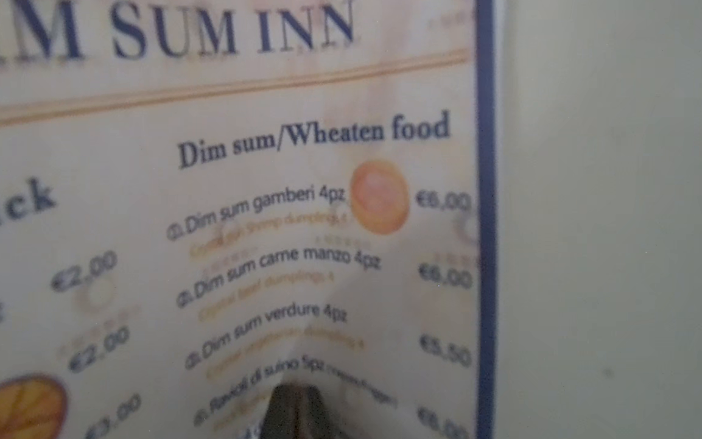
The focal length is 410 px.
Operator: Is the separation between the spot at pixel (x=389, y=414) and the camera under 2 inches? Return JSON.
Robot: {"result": false}
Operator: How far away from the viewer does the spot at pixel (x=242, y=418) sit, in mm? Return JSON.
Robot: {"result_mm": 98}
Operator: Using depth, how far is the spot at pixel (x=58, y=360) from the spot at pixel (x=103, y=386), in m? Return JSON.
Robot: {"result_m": 0.010}
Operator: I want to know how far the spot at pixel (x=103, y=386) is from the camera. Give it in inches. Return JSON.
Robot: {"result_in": 2.7}
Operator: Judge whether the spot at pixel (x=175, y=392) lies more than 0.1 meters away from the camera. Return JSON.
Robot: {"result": false}
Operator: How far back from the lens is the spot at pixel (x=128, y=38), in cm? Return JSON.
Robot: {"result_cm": 5.9}
